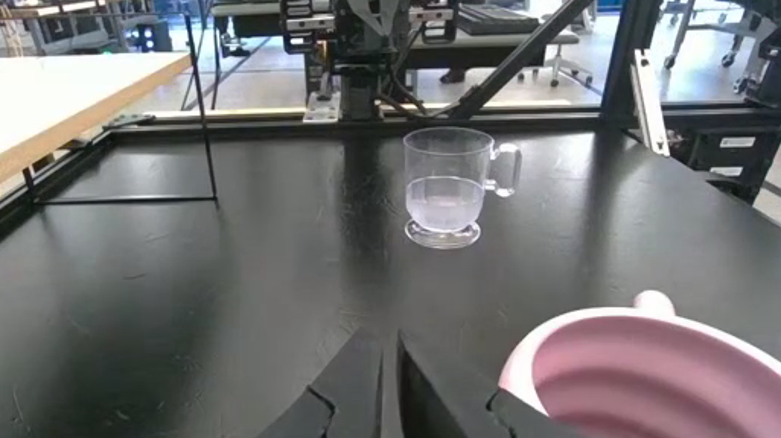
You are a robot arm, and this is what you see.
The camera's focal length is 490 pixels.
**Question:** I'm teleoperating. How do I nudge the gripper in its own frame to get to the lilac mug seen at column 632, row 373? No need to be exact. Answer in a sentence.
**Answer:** Measured from the fingertips in the tool frame, the lilac mug seen at column 632, row 373 lies 9 cm right, 4 cm down and 5 cm forward.

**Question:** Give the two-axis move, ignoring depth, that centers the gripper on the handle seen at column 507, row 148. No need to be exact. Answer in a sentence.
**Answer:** To aim the arm at the handle seen at column 507, row 148, jog it 12 cm right and 1 cm up.

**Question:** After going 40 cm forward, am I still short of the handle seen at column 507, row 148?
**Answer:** Nope.

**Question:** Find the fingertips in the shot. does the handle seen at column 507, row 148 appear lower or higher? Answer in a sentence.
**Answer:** The handle seen at column 507, row 148 is higher in the shot.

